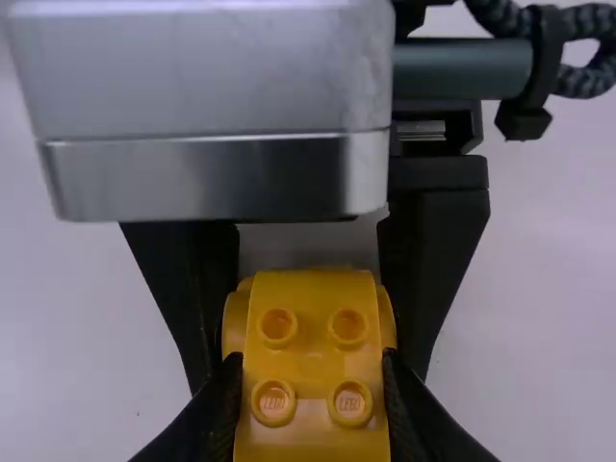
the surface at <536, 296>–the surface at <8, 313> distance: 218 mm
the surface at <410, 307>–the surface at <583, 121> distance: 183 mm
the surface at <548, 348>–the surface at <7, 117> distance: 295 mm
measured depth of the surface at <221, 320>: 125 mm
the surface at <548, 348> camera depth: 145 mm
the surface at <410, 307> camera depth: 107 mm
